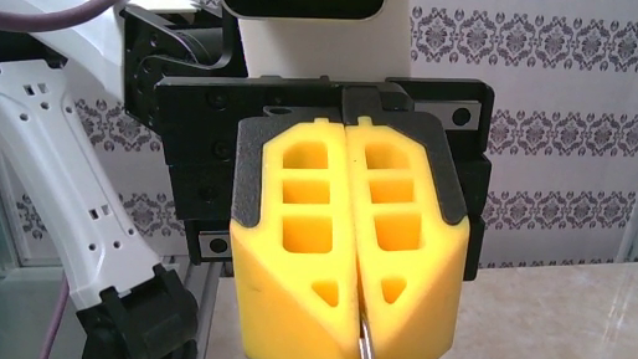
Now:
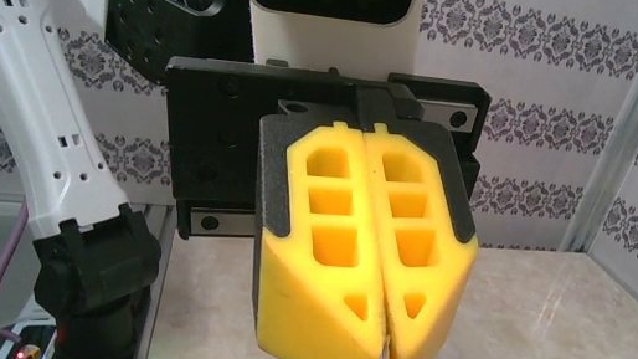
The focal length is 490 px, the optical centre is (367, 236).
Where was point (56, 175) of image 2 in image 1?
[91, 247]
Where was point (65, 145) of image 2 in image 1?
[96, 217]
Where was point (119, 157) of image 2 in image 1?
[162, 213]
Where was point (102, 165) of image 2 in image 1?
[132, 231]
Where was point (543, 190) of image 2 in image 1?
[591, 200]
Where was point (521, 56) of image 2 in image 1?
[551, 66]
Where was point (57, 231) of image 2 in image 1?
[98, 301]
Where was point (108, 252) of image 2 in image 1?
[145, 315]
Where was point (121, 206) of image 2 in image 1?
[154, 267]
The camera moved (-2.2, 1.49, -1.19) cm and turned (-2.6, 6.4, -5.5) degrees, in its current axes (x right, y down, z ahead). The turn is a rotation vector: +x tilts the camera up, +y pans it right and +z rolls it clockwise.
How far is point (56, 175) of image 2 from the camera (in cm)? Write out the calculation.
Match in image 1: (91, 247)
Lens distortion: small
Without the rotation = (91, 247) rotated by (2.6, -6.4, 5.5) degrees = (15, 193)
Disparity in x = 15 - 56 = -41 px
Pixels from centre = 15 - 367 = -352 px
Depth = (focal length * move right - pixels from centre * move ahead) / disparity = (490 * (-2.2) - (-352) * (-1.19)) / (-41) = (-1078 - 418.88) / (-41) = -1496.88 / (-41) = 36.5 cm
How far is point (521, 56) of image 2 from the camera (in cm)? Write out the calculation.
Match in image 1: (551, 66)
Lens distortion: small
Without the rotation = (551, 66) rotated by (2.6, -6.4, 5.5) degrees = (509, 63)
Disparity in x = 509 - 521 = -12 px
Pixels from centre = 509 - 367 = 142 px
Depth = (focal length * move right - pixels from centre * move ahead) / disparity = (490 * (-2.2) - 142 * (-1.19)) / (-12) = (-1078 - (-168.98)) / (-12) = -909.02 / (-12) = 75.8 cm
